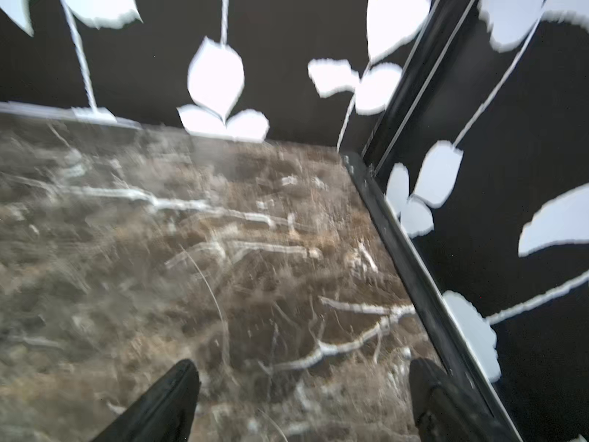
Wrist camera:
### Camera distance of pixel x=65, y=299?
202 millimetres.

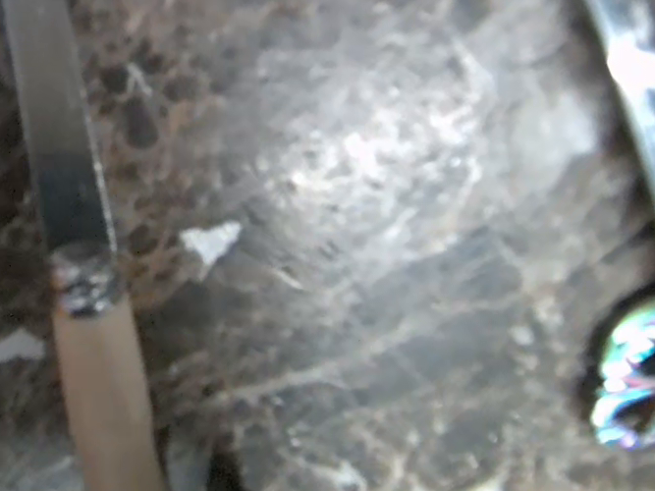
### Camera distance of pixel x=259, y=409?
92 millimetres.

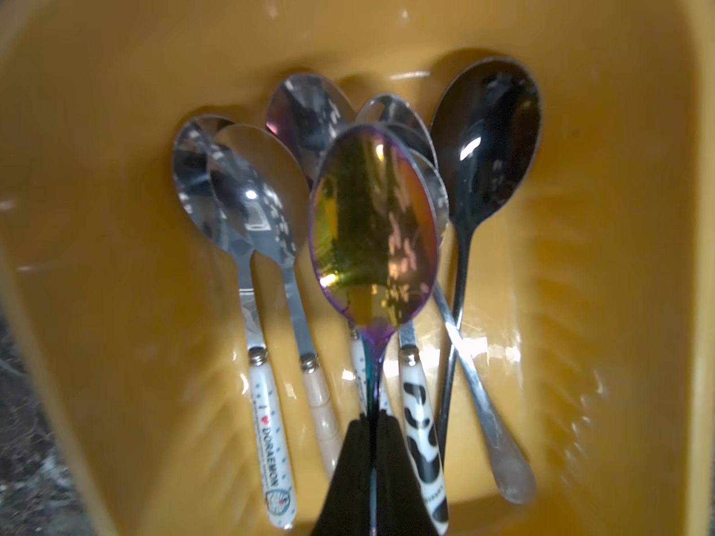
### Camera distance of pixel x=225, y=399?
137 millimetres.

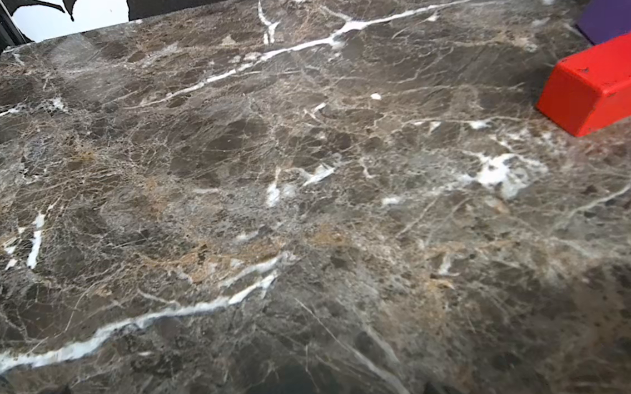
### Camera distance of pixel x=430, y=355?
163 millimetres.

